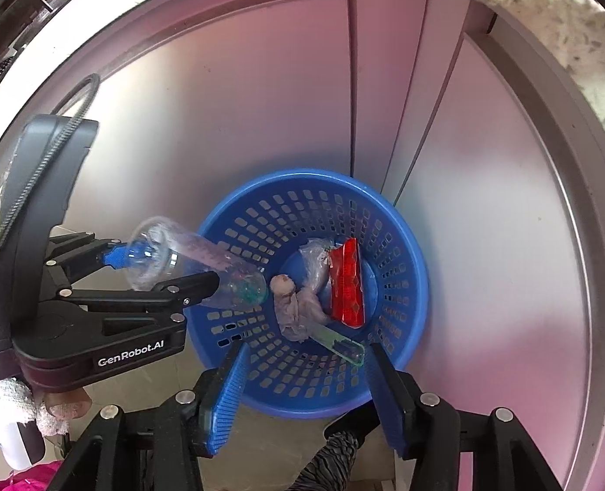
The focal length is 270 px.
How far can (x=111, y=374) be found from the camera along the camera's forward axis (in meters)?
0.078

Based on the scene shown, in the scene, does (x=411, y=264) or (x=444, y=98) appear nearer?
(x=444, y=98)

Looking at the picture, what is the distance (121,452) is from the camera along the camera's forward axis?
4.3 cm

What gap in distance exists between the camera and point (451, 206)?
0.185 metres

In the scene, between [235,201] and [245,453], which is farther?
[245,453]

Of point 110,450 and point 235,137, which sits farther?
point 235,137

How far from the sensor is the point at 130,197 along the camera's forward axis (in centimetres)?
27.4

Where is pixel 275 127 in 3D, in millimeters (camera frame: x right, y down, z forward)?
(-25, -112, 236)

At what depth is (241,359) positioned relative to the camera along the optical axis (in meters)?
0.099

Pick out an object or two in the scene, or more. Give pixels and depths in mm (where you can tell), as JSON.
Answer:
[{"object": "red wrapper", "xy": [347, 286], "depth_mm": 414}, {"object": "blue slotted basket", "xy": [393, 217], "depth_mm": 232}, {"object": "crumpled tissue", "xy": [291, 305], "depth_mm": 435}, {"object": "clear plastic bag", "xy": [314, 257]}, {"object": "green translucent strip", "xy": [338, 343]}, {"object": "clear plastic bottle", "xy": [214, 265]}]

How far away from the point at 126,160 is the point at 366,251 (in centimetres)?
34.6

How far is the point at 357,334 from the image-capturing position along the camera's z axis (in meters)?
0.421

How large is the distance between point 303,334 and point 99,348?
0.379 m

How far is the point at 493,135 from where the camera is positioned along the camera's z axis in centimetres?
10.9

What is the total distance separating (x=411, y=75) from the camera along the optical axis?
0.183m

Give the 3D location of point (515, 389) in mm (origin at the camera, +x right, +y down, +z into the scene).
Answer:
(128, 81, 105)

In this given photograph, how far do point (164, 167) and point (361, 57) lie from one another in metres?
0.211

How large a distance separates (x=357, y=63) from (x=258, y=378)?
0.324 meters
